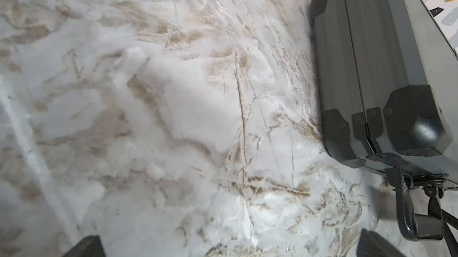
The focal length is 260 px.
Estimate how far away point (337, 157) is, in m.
0.263
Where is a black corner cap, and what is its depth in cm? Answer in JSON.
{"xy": [418, 136], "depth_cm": 20.4}
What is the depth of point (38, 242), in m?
0.109
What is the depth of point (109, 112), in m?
0.142
